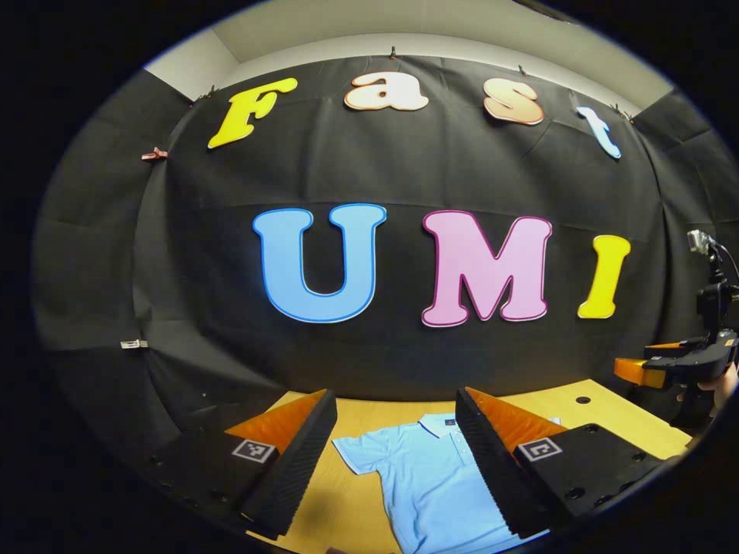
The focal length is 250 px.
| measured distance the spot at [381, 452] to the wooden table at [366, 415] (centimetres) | 17.4 |
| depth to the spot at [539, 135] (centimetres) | 47.9 |
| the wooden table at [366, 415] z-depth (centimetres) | 59.7 |
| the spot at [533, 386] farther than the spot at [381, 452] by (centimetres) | 16.2 |
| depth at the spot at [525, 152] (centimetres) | 49.9 |
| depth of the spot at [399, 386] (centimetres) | 64.8 |
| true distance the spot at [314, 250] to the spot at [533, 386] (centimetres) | 79.0 |
